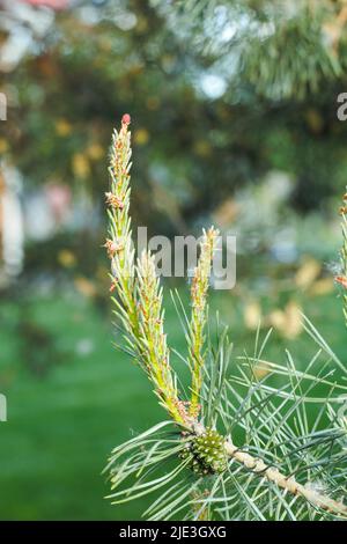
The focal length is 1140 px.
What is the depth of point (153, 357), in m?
0.61
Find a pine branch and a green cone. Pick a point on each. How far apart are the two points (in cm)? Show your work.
Pine branch: at (138, 281), depth ≈ 61.7 cm
Green cone: at (206, 453), depth ≈ 62.4 cm
Gap in the image plane ≈ 10.1 cm
Depth gap = 62.4 - 61.7 = 0.7 cm
Straight-line distance = √(gap in the image plane² + depth gap²) = √(10.1² + 0.7²) = 10.1 cm
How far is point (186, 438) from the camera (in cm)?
62.9
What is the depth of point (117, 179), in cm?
58.3
